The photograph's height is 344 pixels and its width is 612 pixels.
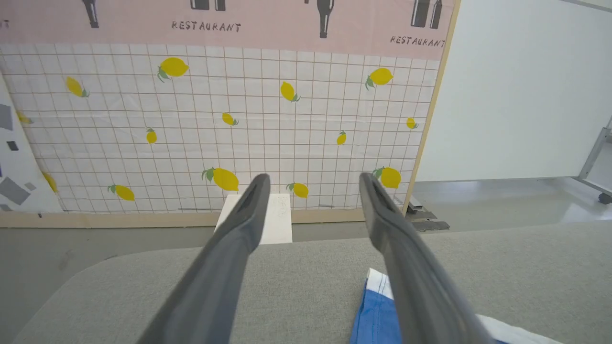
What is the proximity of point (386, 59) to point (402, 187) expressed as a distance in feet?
1.497

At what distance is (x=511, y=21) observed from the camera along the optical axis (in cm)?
85.1

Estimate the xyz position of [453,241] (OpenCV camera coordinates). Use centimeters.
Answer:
(23.7, 12.1, 36.3)

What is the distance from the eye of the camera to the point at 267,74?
67.7cm

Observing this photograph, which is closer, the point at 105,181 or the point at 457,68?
the point at 105,181

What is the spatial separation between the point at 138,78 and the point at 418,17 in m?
0.798

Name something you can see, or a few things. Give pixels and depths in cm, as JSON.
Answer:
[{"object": "white wall", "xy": [521, 86], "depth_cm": 96.4}, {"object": "shorts", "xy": [377, 315], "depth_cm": 24.6}, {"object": "lemon-print tiled panel", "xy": [215, 120], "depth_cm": 71.7}]

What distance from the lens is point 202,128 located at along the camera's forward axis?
72.4 cm

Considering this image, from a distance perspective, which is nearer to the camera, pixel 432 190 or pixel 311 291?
pixel 311 291

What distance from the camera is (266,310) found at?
9.84 inches

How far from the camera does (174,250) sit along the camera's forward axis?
34.4 cm

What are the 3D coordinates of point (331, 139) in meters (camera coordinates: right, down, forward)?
(0.096, -0.081, 0.780)

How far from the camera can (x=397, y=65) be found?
2.299 feet

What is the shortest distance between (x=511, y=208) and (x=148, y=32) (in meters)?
1.520

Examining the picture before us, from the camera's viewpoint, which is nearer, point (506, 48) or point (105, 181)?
point (105, 181)

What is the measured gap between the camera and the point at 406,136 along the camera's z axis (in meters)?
0.797

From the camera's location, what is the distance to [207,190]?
0.821m

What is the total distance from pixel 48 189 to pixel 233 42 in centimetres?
78.8
